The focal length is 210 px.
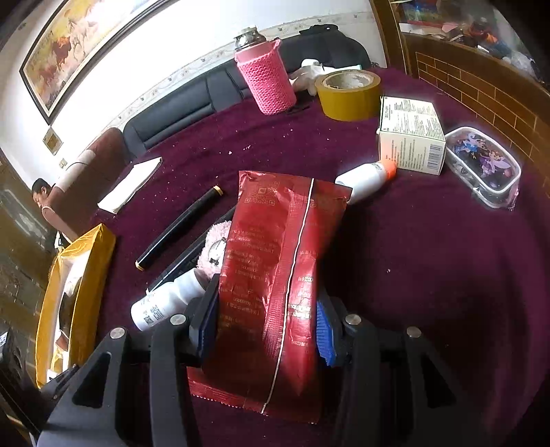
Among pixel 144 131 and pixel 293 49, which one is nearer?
pixel 293 49

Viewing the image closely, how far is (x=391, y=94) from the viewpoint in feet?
0.89

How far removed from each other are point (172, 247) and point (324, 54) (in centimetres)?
136.3

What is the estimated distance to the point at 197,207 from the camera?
24.7cm

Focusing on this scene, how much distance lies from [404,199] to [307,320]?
14.2cm

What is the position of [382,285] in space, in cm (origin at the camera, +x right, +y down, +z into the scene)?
(8.2, 4.2, 12.8)

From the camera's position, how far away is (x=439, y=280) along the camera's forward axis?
10.9 cm

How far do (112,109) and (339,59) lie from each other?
1774mm

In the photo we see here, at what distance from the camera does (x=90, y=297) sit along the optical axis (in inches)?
8.41

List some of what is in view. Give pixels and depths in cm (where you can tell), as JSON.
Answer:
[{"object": "red foil packet", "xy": [282, 261], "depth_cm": 10.8}, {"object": "pink knitted bottle sleeve", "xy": [268, 79], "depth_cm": 30.6}, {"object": "orange-capped white bottle", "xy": [368, 177], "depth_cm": 15.9}, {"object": "clear printed case", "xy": [481, 165]}, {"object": "white carton", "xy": [409, 134], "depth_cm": 14.8}, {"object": "yellow tape roll", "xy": [347, 95], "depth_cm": 23.3}]

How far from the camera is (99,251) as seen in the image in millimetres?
263

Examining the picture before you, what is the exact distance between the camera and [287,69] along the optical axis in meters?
1.02

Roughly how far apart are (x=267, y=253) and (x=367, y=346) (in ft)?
0.22

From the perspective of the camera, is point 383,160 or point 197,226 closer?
point 383,160

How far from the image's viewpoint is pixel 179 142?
479 mm

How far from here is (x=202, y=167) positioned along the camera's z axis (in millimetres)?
333

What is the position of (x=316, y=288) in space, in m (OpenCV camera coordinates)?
(0.025, 0.030, 0.098)

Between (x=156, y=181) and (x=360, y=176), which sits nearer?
(x=360, y=176)
